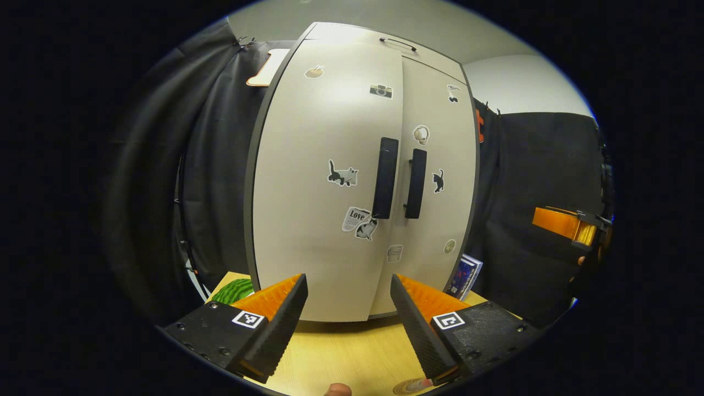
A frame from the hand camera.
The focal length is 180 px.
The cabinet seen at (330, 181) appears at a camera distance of 26.3 centimeters.
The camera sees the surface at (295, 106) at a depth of 23.8 centimeters.
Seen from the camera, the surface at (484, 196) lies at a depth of 65.6 centimeters.
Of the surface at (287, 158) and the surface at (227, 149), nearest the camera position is the surface at (287, 158).
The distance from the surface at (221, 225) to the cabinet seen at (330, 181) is 59.3 centimeters.
